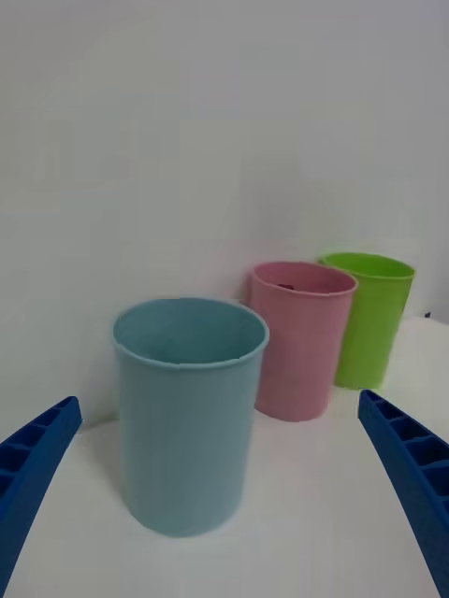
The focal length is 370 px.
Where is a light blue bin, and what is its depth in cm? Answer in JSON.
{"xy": [187, 389], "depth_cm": 31.7}
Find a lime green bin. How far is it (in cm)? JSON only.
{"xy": [379, 302], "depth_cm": 59.3}
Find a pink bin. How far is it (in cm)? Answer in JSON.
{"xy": [306, 316], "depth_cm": 50.7}
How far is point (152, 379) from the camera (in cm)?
31.8
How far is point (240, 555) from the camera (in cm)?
37.6
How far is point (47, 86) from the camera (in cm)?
37.9
